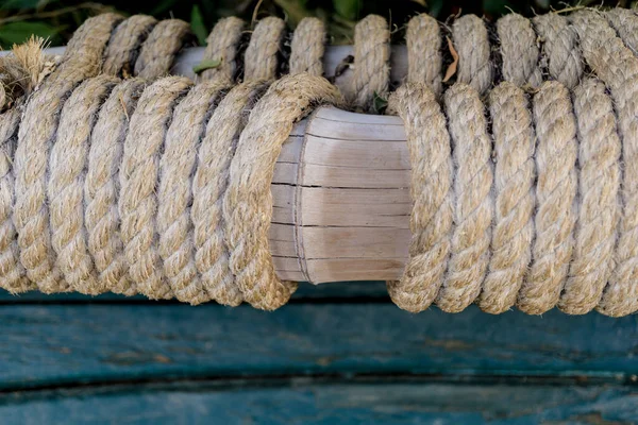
1. How far is the spot at pixel (220, 175) to the green leaf at (198, 24), in inches? Leave out the unit.
5.9
2. Which has the larger distance to the camera, the spot at pixel (79, 119) or the green leaf at (198, 24)?
green leaf at (198, 24)
3. Where along the depth axis is the spot at pixel (220, 175), counting from the camera, in inches? Leave out the unit.
13.9
4. At what distance from the camera does the spot at pixel (87, 155) appear, in inches? Leave out the unit.
14.2
5. What depth does the camera see the spot at pixel (138, 247) at, in inches? Leave out the unit.
14.4
